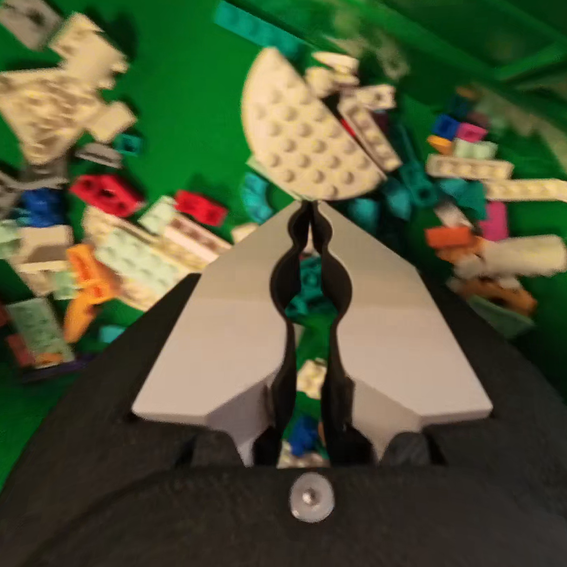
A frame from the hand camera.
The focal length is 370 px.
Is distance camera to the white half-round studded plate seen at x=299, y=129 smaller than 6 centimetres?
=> nope
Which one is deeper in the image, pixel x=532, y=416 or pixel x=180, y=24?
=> pixel x=180, y=24
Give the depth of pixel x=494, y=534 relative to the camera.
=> 4.9 centimetres
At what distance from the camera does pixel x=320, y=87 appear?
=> 13.0 centimetres
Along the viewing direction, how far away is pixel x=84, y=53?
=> 12.5 centimetres
